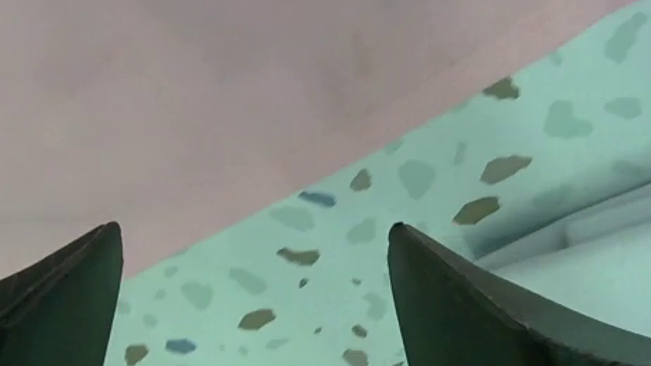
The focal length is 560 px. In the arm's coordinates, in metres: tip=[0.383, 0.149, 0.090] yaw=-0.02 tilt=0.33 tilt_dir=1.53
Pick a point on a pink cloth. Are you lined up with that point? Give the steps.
Pink cloth: at (71, 26)
Where the gripper would land: (255, 108)
Offset right in the image ~ -0.067 m
Offset up in the image ~ 0.034 m
Image right, in the arm's axes = (cos(yaw), sin(yaw)) = (cos(-0.02), sin(-0.02)) = (1.000, -0.020)
Image up, in the arm's axes = (-sin(yaw), cos(yaw)) = (0.020, 1.000)
Move = offset right * image right + offset up * image up = -0.067 * (1.000, -0.020) + 0.034 * (0.020, 1.000) = (-0.066, 0.035) m
Goal = tip + move = (0.383, 0.149) + (-0.066, 0.035) = (0.317, 0.184) m
Distance to move = sqrt((-0.066)**2 + 0.035**2) = 0.075 m
Lined up (within 0.02 m)? 0.075 >= 0.02, so no
